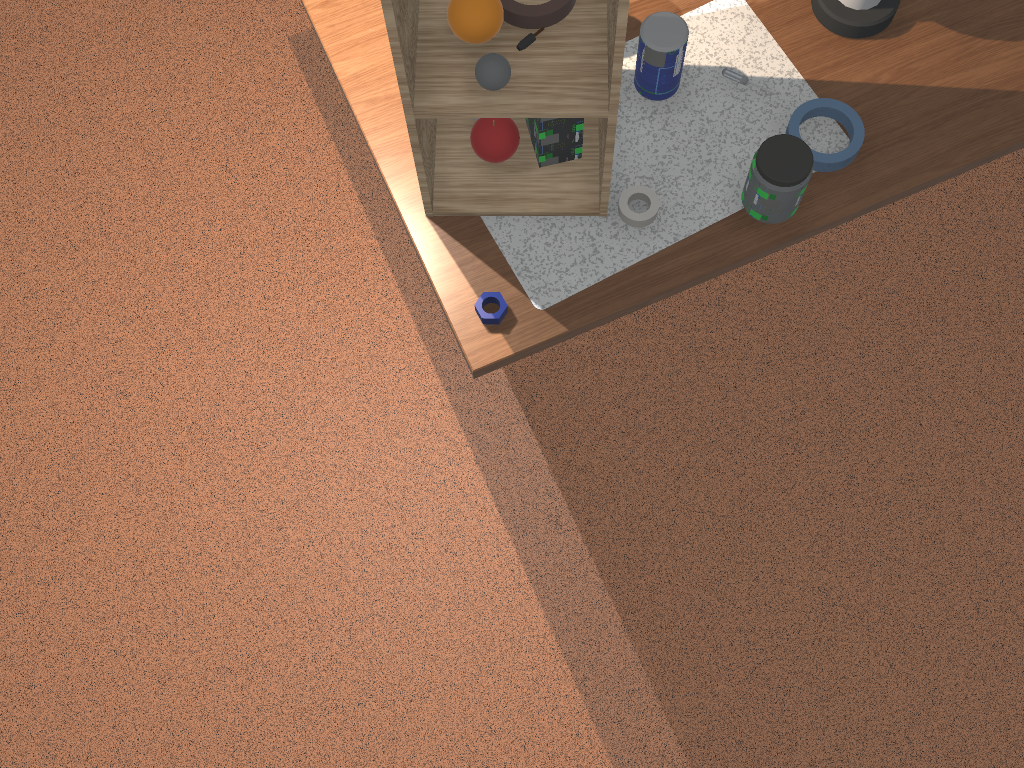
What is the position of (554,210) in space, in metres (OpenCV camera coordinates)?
(0.059, -0.240, 1.560)

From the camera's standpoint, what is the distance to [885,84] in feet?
5.34

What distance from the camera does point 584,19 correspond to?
4.515 feet

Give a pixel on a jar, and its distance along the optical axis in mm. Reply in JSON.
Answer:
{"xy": [777, 178], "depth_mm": 1451}

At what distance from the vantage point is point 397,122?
162.9 cm

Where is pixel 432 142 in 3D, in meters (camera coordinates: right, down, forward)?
(-0.110, -0.333, 1.556)

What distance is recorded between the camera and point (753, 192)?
1.51 meters

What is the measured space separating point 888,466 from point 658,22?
1.21m

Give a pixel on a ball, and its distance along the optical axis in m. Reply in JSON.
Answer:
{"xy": [492, 71], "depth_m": 1.308}

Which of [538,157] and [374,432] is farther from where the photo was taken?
[374,432]

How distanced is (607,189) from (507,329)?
0.748ft

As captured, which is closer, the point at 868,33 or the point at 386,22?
the point at 386,22

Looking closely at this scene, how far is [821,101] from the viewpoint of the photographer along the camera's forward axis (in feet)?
5.22

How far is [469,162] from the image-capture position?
1.59 metres

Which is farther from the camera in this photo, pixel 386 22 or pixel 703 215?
pixel 703 215

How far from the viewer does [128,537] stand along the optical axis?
7.715 feet

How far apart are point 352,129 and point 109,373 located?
0.79 meters

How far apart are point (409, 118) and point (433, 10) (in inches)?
5.90

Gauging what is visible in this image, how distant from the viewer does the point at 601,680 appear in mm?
2225
